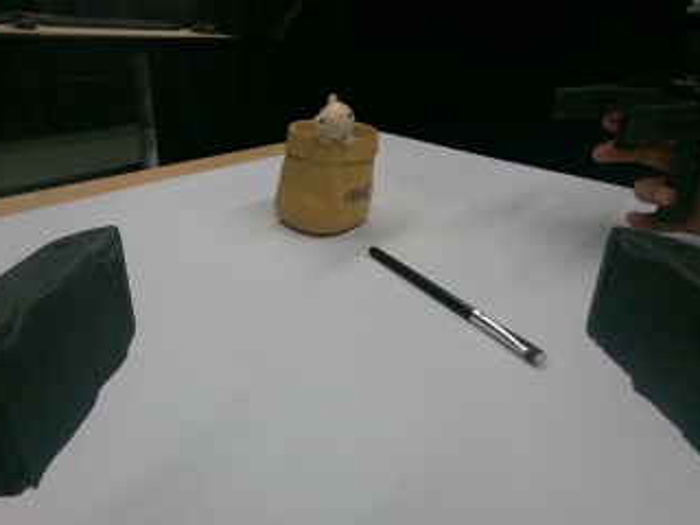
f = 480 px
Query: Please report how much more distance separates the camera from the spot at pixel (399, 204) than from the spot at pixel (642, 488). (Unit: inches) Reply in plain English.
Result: I'd say 10.7 inches.
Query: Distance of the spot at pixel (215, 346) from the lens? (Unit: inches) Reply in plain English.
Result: The camera is 9.9 inches from the spot at pixel (215, 346).
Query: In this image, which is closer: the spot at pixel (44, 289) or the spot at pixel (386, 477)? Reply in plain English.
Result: It's the spot at pixel (44, 289).
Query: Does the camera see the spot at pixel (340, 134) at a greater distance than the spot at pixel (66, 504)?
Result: Yes.
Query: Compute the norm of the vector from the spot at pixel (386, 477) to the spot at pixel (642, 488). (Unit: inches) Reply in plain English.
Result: It comes to 4.1 inches.
